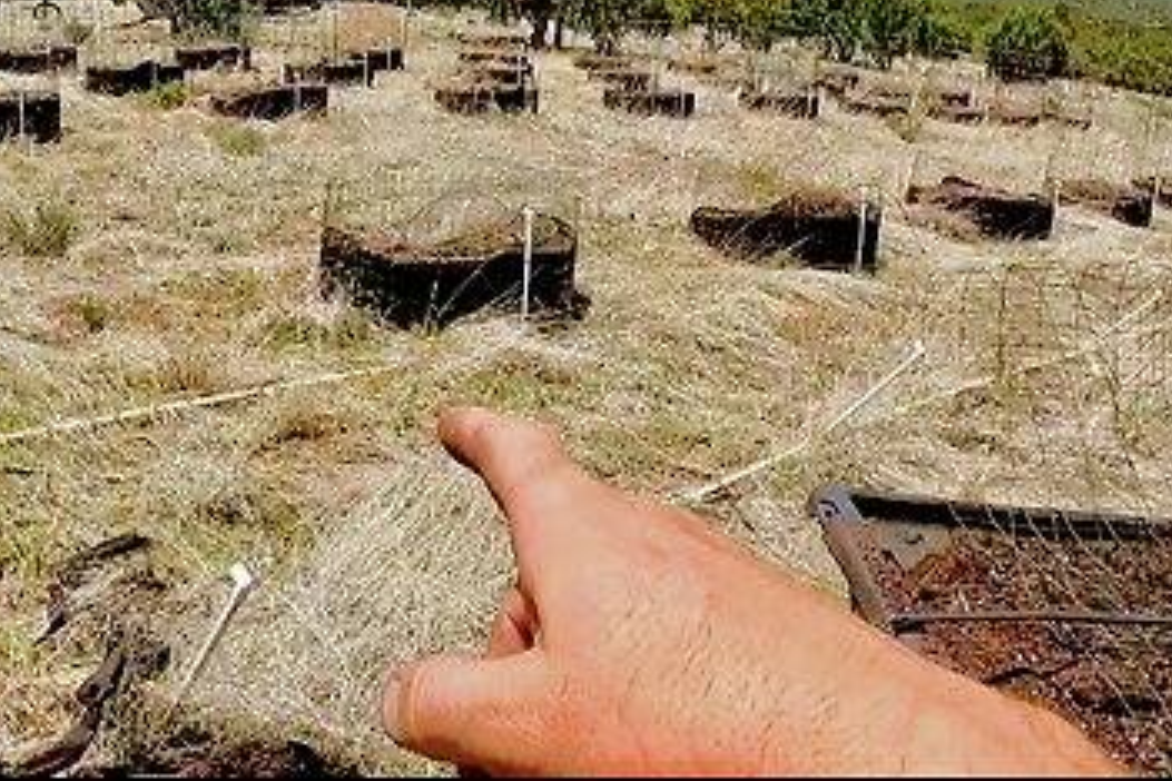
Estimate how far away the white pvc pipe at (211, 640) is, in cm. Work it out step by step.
Edges: (241, 562), (177, 705)
Physical size: about 25.4 cm
Apparent size = sqrt((241 - 177)^2 + (705 - 562)^2) = 157 px
Focal length: about 1370 px
Distance from the camera = focal length * physical size / apparent size = 1370 * 25.4 / 157 = 221.6 cm
